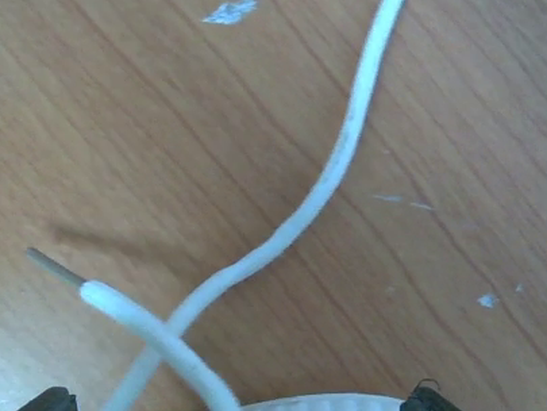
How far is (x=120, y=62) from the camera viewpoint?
0.132 meters

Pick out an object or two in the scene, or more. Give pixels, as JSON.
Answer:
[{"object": "thin white laces", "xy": [165, 329]}]

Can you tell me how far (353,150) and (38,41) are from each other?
0.276ft

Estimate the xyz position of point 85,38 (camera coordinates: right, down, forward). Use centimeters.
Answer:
(-4.7, -4.2, 13.1)

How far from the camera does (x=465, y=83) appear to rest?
0.144 meters

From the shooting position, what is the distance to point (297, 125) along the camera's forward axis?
0.138 m

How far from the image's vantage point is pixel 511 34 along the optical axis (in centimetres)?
14.6

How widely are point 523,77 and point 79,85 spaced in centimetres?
11.6

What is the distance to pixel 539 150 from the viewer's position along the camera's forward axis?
0.480ft

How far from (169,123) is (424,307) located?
8.2cm

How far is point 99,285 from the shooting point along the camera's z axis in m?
0.124

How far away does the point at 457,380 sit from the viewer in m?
0.142

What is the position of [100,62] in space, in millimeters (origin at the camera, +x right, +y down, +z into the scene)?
(-44, -36, 131)

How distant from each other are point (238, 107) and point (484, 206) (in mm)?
70

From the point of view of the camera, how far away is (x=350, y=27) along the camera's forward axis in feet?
0.460
